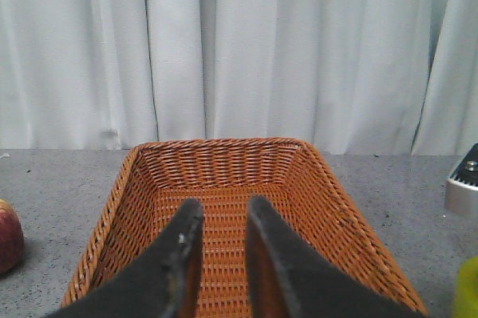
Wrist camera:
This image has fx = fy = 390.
Q1. my fingertips and the brown basket near (x=219, y=172), less than 8 inches apart? Write 1 for yes and 0 for no.
A1. 0

